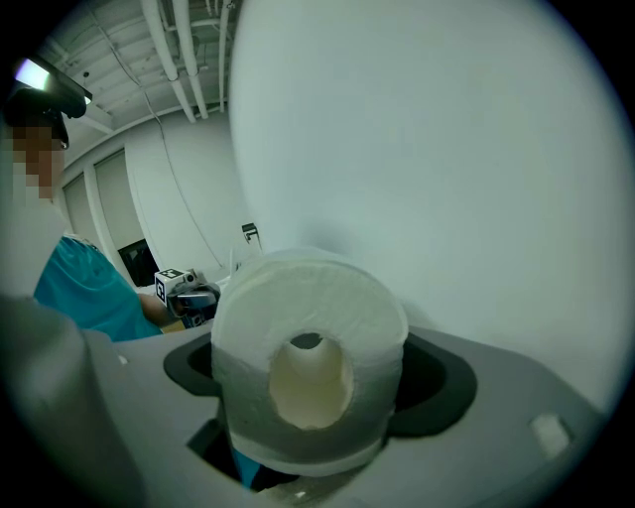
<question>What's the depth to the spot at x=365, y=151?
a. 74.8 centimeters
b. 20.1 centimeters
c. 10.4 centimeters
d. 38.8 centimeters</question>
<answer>c. 10.4 centimeters</answer>
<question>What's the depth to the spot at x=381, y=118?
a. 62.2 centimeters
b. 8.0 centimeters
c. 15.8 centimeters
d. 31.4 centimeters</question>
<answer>b. 8.0 centimeters</answer>
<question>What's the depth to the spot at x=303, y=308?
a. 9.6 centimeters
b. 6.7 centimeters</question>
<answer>b. 6.7 centimeters</answer>
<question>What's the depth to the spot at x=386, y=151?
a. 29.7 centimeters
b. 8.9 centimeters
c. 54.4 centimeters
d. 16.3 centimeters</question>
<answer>b. 8.9 centimeters</answer>
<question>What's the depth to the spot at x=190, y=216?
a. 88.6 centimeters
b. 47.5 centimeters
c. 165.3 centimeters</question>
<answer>c. 165.3 centimeters</answer>
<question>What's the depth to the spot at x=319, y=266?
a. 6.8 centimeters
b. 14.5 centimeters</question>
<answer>a. 6.8 centimeters</answer>
